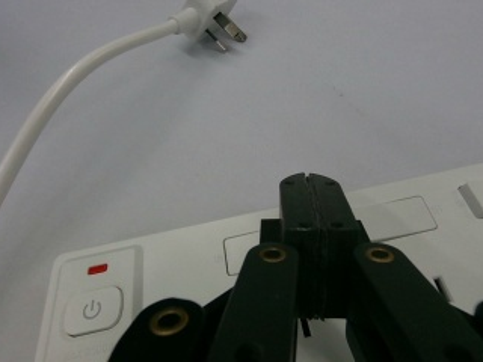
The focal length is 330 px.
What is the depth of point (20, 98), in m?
0.207
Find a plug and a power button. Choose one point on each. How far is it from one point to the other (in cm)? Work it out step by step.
Plug: at (203, 17), depth ≈ 19.8 cm
Power button: at (94, 308), depth ≈ 10.3 cm
Offset across the image ≈ 14.0 cm
Depth offset = 19.8 − 10.3 = 9.5 cm
Straight-line distance = √(offset across the image² + depth offset²) = √(14.0² + 9.5²) = 16.9 cm
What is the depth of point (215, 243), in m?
0.115
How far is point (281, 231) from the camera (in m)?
0.083
